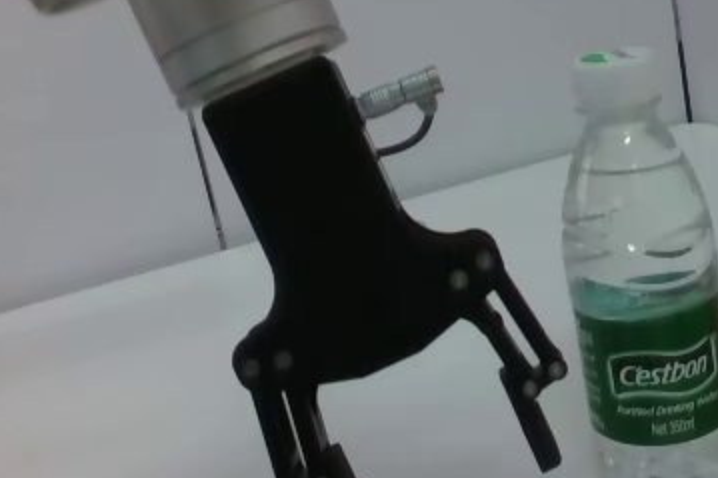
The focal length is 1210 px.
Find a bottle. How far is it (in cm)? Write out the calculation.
Location: (643, 265)
Endpoints: (570, 288), (717, 267)
Size in pixels = sqrt((717 - 570)**2 + (288 - 267)**2) = 148 px
Actual size ~ 5.7 cm
Depth = focal length * actual size / size in pixels = 1210 * 5.7 / 148 = 46.6 cm
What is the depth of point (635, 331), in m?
0.46
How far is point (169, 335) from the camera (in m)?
0.75
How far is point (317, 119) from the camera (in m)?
0.37
